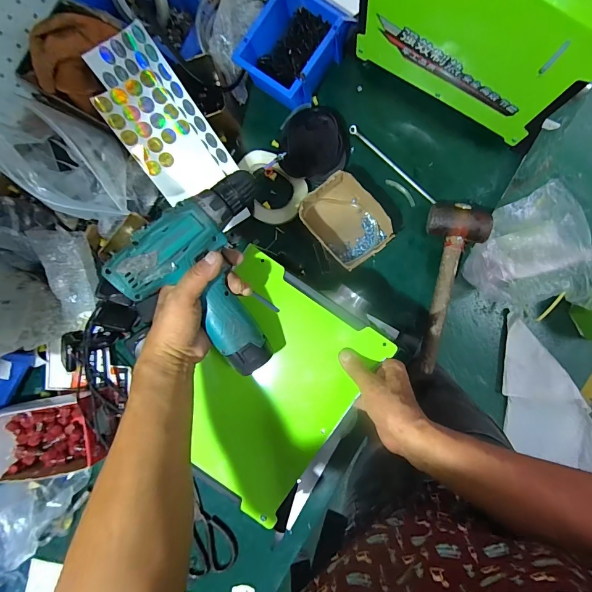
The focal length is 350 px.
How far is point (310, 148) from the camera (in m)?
0.56
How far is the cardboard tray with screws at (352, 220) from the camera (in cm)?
56.8
